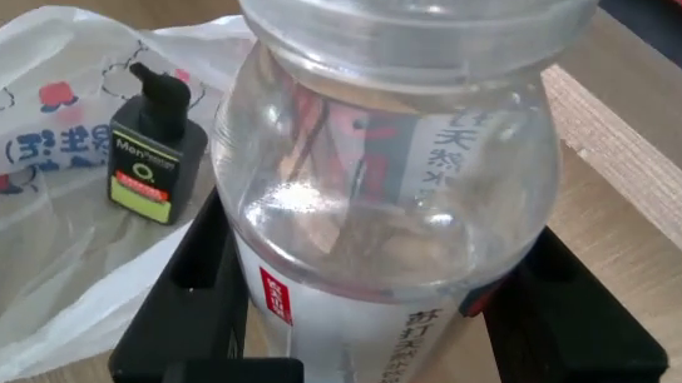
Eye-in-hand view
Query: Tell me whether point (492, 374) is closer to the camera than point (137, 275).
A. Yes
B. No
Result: B.
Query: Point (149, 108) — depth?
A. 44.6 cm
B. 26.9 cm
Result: B.
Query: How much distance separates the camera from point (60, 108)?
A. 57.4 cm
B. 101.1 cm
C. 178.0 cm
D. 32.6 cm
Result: D.
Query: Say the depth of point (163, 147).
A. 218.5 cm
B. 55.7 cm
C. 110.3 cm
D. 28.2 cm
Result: D.
